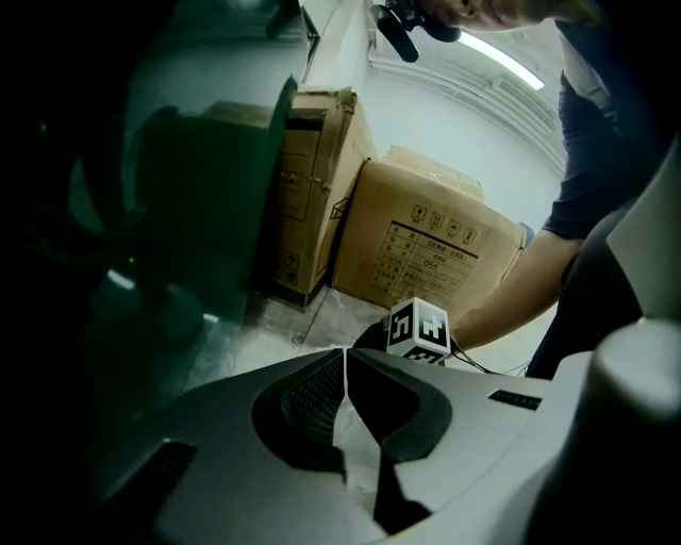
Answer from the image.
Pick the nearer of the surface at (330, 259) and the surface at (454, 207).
the surface at (454, 207)
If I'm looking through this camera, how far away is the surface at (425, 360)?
18 cm
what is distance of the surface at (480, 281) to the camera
42 cm
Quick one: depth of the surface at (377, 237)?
46 cm
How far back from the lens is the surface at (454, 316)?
51 cm
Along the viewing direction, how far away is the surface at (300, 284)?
43 cm
